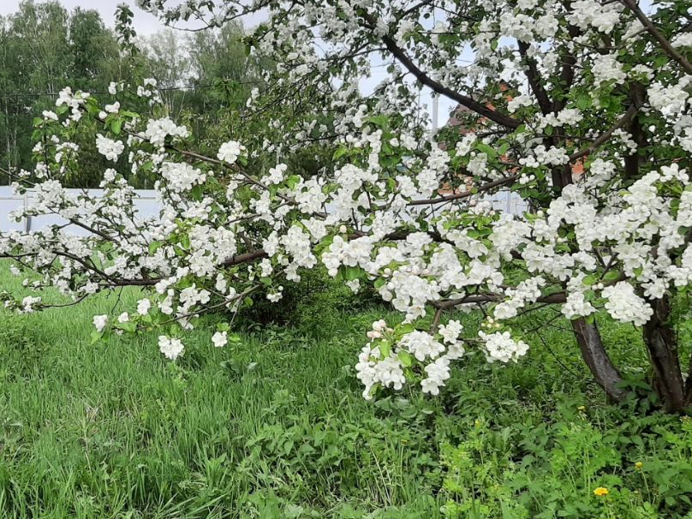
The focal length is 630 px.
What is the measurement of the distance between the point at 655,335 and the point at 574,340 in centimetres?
170

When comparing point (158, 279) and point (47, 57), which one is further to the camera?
point (47, 57)

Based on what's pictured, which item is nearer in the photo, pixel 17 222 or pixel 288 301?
pixel 17 222

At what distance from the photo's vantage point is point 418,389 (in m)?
3.76

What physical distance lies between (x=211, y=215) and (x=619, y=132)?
6.11 feet

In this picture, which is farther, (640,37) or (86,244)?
(86,244)

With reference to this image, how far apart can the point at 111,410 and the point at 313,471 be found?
1.29 m

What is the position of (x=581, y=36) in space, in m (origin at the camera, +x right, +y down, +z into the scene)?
(0.97, -0.92, 2.77)

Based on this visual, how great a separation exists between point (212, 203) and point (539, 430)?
1894mm

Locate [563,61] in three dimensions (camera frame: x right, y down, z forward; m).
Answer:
(1.03, -0.94, 3.17)

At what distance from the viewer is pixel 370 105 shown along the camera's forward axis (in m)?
4.29

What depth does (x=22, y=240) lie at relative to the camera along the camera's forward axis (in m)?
3.61

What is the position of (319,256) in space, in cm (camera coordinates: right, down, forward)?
(-11, -1, 241)

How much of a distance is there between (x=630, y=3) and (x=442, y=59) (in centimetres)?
202

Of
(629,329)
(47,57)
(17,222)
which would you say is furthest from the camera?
(47,57)

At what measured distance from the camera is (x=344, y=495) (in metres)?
2.62

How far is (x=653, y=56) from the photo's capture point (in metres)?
2.68

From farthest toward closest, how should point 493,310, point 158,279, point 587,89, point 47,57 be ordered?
point 47,57 → point 158,279 → point 587,89 → point 493,310

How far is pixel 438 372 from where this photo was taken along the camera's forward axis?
1899mm

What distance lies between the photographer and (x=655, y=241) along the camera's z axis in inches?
92.3

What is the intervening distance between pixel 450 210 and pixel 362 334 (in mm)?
2455

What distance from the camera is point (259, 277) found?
3.06 meters

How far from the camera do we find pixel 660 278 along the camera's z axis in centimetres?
219
